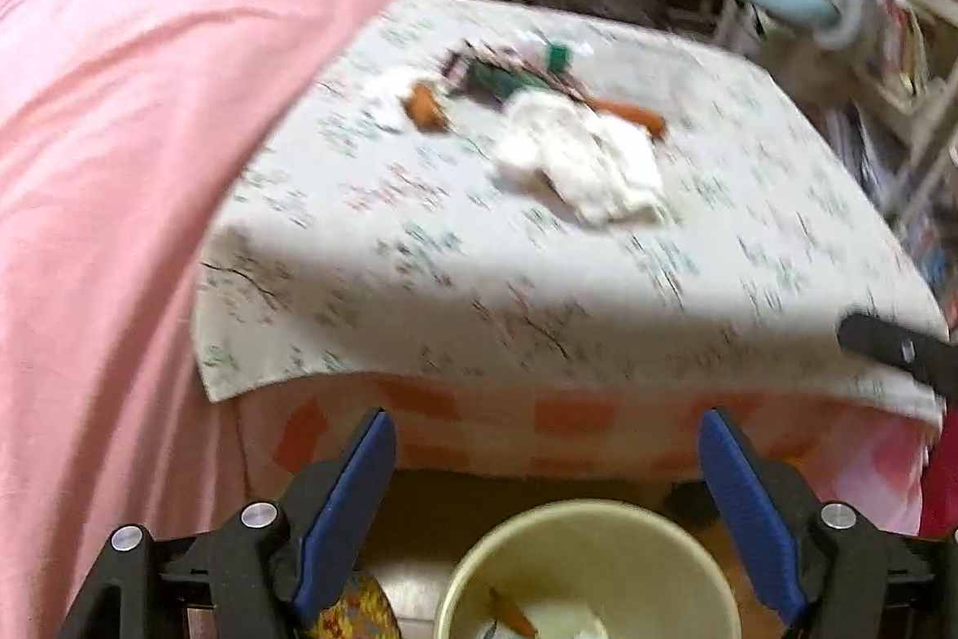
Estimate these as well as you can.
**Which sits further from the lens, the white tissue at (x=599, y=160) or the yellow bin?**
yellow bin

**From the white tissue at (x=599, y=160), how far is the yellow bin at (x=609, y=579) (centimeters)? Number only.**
39.1

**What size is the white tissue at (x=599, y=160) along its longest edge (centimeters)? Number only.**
10.1

